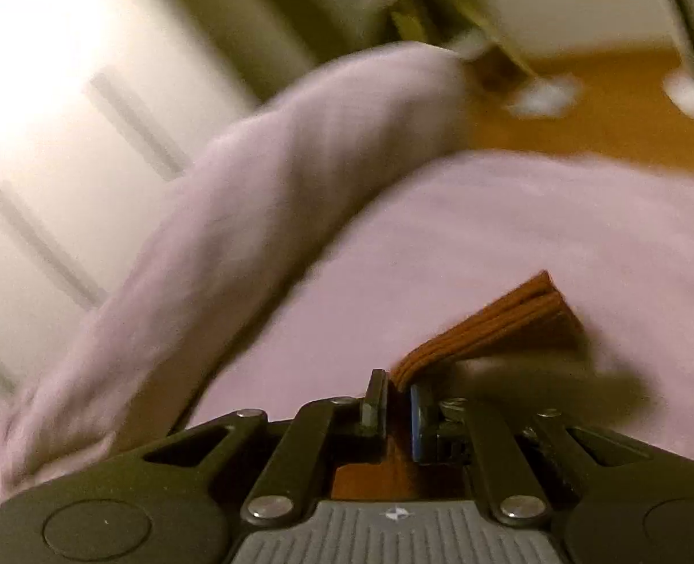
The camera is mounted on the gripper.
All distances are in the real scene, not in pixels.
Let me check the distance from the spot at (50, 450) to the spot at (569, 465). About 61.1 cm.
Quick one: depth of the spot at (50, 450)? Depth: 43.9 cm.
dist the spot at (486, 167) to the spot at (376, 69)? It comes to 20.4 cm.
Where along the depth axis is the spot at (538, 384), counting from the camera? Roughly 19.5 cm from the viewpoint.
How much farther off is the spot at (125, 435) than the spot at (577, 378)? About 23.7 cm.
